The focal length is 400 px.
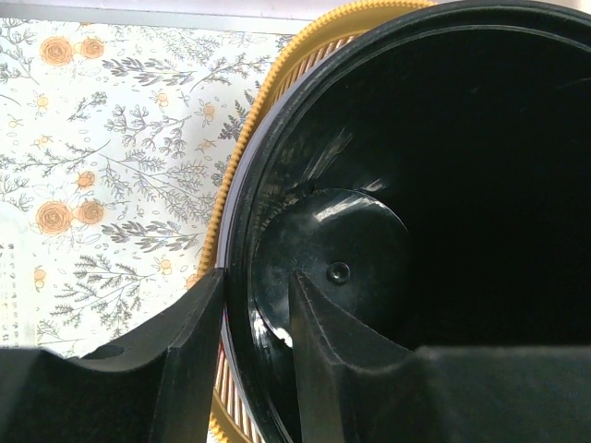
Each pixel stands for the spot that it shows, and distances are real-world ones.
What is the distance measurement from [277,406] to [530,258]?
0.651 ft

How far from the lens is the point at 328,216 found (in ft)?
0.910

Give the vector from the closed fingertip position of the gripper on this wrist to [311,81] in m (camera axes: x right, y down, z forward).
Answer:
(0.021, -0.075, 0.008)

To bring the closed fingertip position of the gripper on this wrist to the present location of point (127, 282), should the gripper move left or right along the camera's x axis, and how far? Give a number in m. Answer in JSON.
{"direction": "left", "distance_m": 0.176}

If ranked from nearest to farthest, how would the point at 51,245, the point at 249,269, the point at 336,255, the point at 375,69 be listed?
the point at 249,269, the point at 375,69, the point at 336,255, the point at 51,245

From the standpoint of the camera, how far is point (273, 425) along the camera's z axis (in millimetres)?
144

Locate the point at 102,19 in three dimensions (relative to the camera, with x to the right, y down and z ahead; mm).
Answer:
(-238, -248, 467)

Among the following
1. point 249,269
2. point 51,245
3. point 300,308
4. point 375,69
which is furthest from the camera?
point 51,245

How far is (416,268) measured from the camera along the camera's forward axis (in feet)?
0.958

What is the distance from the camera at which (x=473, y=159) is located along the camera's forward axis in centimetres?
25.8

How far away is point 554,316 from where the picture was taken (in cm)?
25.0

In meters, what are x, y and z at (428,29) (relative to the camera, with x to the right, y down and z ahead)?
(0.057, -0.083, 0.176)

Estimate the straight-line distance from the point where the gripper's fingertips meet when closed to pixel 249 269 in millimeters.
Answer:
4

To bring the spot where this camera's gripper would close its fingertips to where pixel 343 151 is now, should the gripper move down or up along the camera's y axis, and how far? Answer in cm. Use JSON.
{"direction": "up", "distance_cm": 6.3}

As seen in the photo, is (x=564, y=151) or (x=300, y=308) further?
(x=564, y=151)

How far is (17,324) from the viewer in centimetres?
40.2

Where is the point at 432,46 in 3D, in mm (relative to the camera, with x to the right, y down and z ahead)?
(62, -80, 187)

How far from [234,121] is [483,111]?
0.319 m

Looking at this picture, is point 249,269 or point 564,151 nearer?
point 249,269

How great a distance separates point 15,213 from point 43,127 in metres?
0.104

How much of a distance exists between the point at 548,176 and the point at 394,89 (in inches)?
4.52

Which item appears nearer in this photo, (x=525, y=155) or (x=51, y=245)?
(x=525, y=155)

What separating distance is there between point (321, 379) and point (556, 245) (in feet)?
0.784

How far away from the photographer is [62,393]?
0.114ft

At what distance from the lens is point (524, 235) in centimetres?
26.5

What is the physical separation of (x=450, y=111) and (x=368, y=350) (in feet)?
0.638

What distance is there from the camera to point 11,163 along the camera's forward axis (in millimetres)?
424
